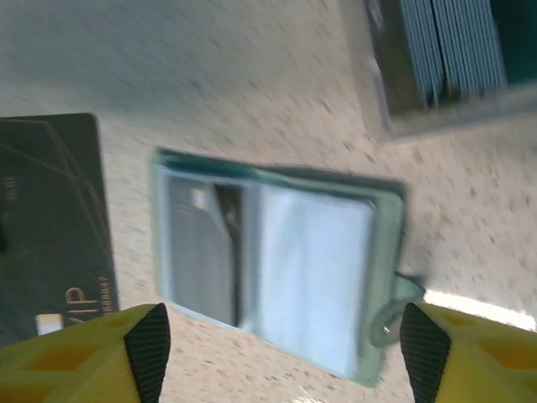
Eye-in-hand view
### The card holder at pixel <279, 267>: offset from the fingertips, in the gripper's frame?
0.2 cm left, 4.6 cm down, 8.1 cm forward

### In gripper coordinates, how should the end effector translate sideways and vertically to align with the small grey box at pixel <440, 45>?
6.1 cm right, 6.3 cm up

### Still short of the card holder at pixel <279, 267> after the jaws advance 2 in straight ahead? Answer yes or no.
yes

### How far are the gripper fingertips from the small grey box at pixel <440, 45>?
approx 11.8 cm

